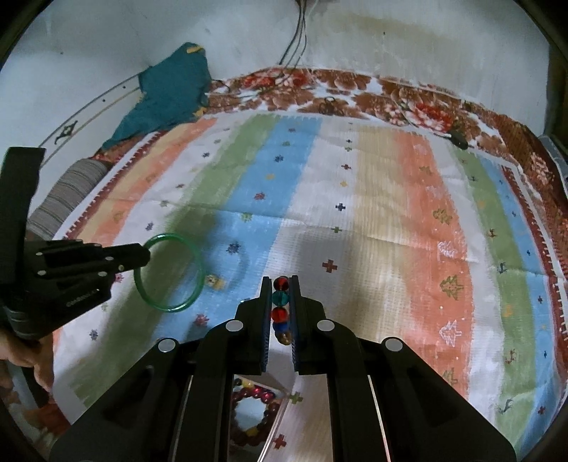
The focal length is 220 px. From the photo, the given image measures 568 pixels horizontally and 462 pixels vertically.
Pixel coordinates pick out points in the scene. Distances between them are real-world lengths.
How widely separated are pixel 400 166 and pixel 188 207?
440mm

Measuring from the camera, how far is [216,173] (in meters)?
0.441

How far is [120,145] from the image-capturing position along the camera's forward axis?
628 mm

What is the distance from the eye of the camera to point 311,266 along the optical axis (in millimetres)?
285

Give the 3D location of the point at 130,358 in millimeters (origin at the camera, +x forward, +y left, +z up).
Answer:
(210, 214, -175)

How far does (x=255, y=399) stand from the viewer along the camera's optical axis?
18.7cm

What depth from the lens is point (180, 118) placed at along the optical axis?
0.663 m

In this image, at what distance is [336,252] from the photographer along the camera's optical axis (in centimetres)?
29.4

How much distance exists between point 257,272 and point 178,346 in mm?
230

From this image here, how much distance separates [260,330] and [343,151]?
449mm

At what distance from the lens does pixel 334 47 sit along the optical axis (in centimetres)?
60.7

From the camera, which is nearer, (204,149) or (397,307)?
(397,307)

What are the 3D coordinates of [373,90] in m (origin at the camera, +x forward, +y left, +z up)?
(0.612, -0.321, 0.506)

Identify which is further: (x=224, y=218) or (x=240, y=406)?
(x=224, y=218)

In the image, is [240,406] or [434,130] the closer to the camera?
[240,406]

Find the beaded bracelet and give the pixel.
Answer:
(279,297)

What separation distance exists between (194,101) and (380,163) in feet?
2.391

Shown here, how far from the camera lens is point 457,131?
480 millimetres
